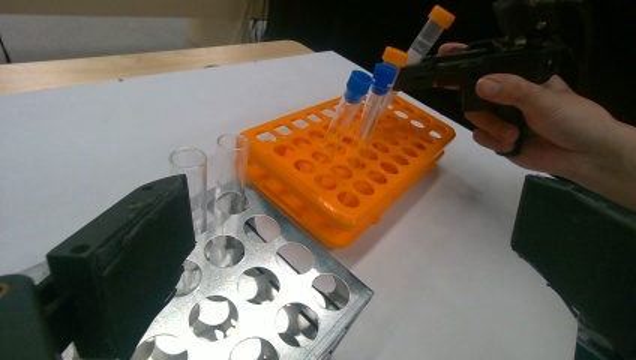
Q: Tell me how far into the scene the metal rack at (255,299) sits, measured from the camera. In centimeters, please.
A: 14.2cm
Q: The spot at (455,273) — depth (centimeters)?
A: 28.3cm
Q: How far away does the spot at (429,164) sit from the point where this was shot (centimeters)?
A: 34.9cm
